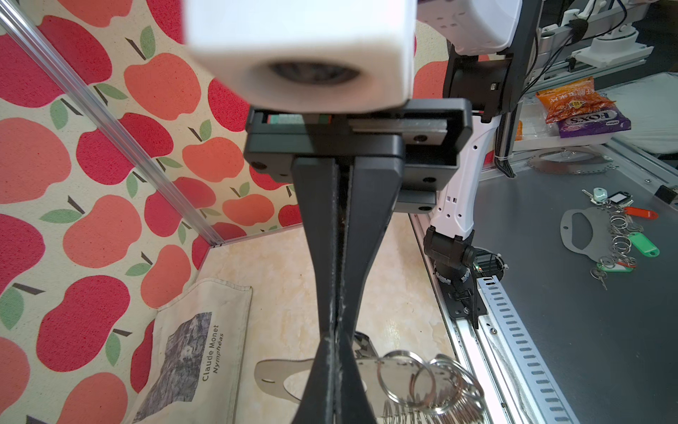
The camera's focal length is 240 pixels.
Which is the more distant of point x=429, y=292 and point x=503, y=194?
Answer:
Point x=503, y=194 is the farther one.
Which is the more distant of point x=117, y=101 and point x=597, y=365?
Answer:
Point x=117, y=101 is the farther one.
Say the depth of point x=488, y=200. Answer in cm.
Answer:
The depth is 64.6cm.
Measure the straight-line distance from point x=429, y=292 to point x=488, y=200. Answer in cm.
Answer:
30.8cm or so.
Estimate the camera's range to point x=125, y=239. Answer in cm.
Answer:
About 63.7cm.
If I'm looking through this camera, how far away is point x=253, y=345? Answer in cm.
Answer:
It's 56.7cm away.
